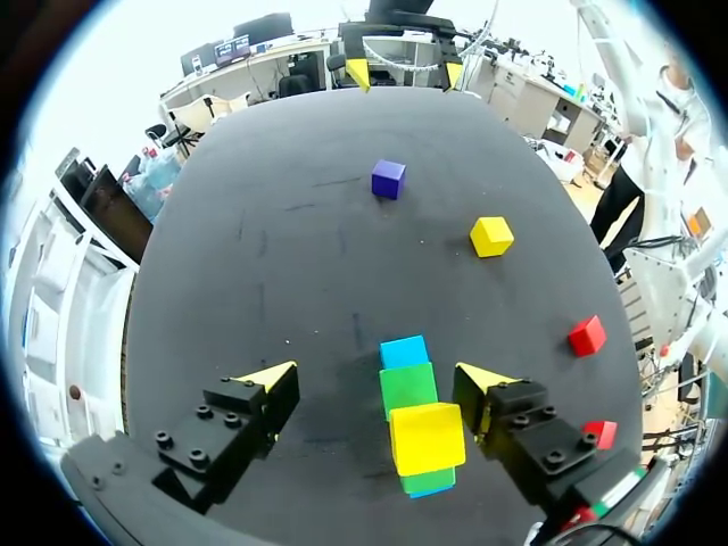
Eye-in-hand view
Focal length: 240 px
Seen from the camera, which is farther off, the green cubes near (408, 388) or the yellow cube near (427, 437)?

green cubes

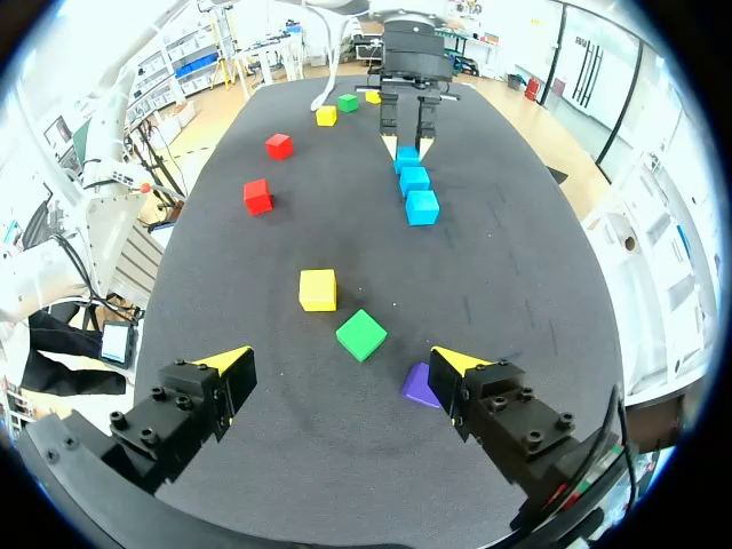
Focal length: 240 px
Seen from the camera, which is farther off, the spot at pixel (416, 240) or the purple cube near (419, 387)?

spot at pixel (416, 240)

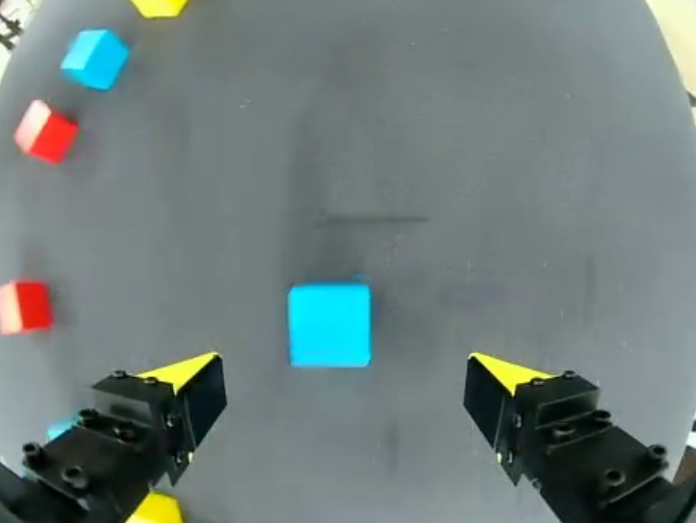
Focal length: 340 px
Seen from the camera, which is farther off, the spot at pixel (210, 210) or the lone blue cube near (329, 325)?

spot at pixel (210, 210)

